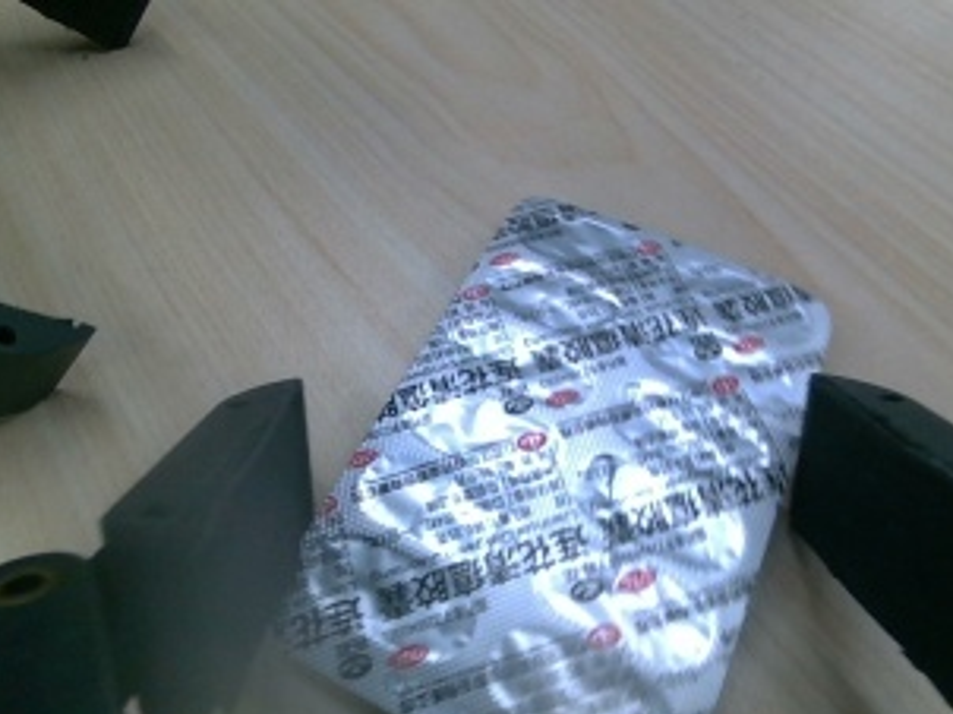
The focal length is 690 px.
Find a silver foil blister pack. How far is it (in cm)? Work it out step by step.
Pixel: (534, 541)
Endpoints: (374, 432), (760, 561)
Span in pixels = √((760 - 374)² + (561 - 432)²) = 407 px
Real span ≈ 5.7 cm
Distance = focal length · real span / span in pixels = 690 · 5.7 / 407 = 9.7 cm
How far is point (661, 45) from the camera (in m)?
0.16
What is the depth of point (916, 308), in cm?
12.3
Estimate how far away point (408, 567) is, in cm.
9.2
